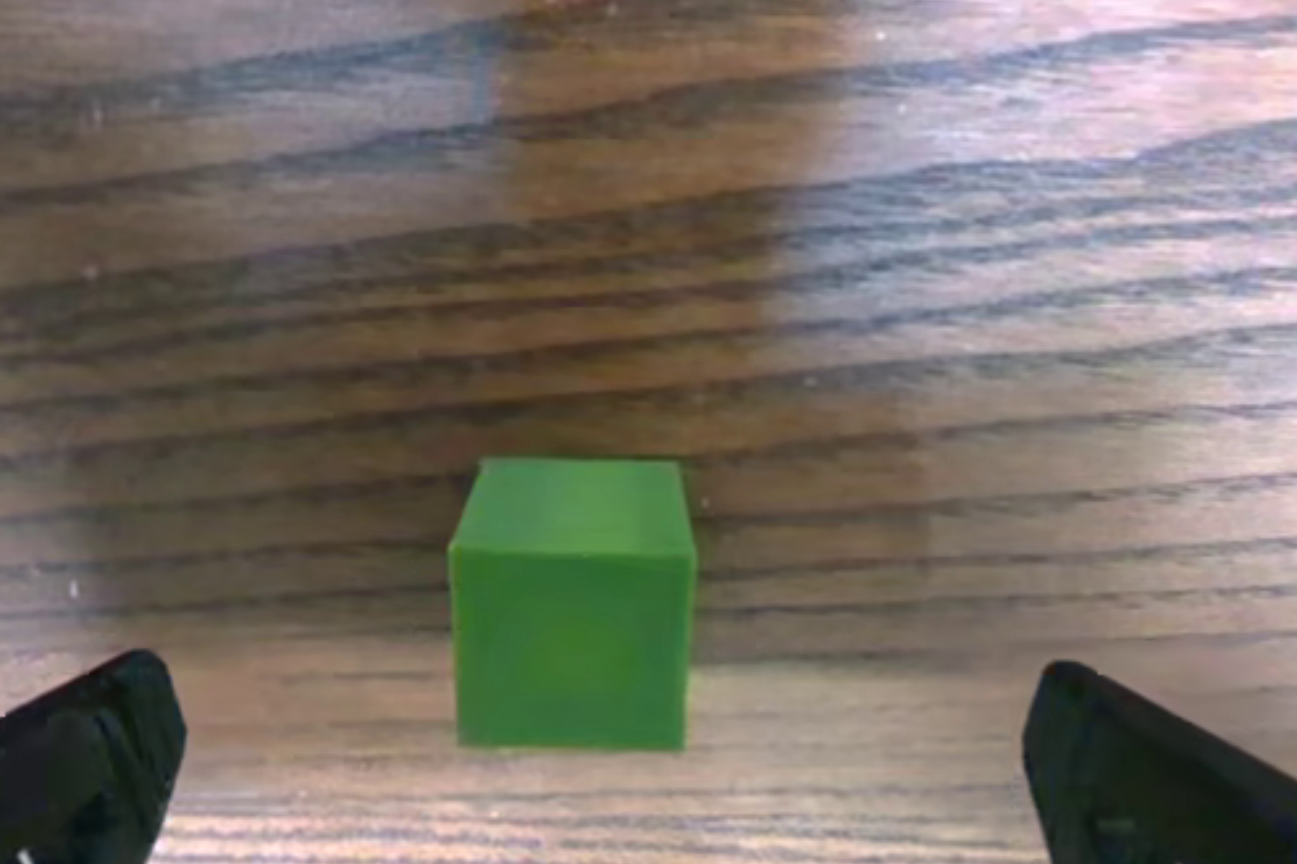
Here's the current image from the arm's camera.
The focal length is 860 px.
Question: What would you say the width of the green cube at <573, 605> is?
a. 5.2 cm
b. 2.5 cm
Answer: b

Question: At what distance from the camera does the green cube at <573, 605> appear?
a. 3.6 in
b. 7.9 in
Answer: a

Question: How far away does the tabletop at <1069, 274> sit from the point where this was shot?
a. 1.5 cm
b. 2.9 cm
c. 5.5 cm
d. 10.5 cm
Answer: d

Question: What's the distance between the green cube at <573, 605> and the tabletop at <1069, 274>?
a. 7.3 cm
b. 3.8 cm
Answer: a

